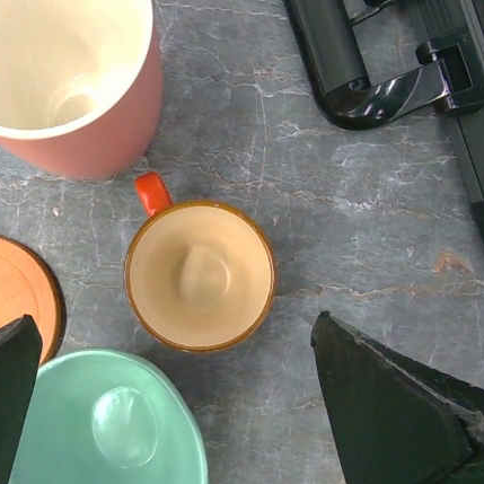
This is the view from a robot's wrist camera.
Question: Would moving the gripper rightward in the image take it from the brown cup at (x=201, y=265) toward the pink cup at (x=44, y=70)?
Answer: no

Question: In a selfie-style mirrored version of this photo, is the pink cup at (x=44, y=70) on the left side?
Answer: no

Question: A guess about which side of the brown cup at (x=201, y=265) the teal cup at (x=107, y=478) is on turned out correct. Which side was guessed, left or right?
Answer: left

